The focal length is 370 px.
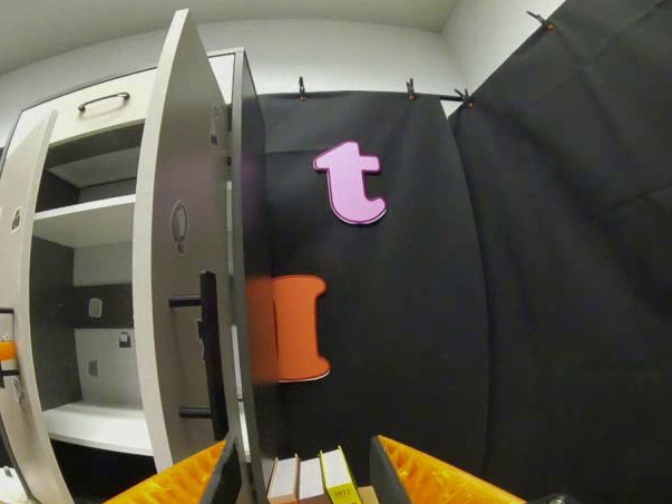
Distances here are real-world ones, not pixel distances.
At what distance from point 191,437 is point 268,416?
12.76 inches

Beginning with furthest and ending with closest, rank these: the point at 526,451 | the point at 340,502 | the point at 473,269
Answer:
the point at 473,269, the point at 526,451, the point at 340,502

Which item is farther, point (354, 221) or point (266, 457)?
point (354, 221)

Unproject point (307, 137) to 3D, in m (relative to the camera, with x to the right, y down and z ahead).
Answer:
(-0.083, -0.405, 1.056)

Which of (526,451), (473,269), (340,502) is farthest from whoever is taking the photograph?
(473,269)

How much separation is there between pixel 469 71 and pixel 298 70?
39.08 inches

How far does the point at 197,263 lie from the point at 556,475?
86.7 centimetres

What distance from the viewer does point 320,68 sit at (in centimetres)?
177.5

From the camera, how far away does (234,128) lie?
0.528m

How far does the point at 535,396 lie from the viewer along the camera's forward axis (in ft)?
2.244

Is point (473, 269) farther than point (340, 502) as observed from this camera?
Yes

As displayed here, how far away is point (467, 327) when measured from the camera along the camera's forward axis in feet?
2.905

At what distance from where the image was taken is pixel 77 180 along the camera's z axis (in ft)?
2.416

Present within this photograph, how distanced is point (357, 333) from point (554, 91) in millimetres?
870

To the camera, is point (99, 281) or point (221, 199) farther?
point (99, 281)

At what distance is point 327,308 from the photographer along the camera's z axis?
3.041 ft

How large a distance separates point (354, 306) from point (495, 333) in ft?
1.287

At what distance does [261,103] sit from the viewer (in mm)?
1078

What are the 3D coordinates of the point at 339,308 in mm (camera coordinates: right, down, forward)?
(10, 168, 927)

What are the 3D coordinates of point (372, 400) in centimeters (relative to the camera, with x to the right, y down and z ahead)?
(10.4, 43.6, 85.2)

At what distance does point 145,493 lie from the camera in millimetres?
81

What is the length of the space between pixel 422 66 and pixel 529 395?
2.016 m

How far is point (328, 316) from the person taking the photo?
921 millimetres
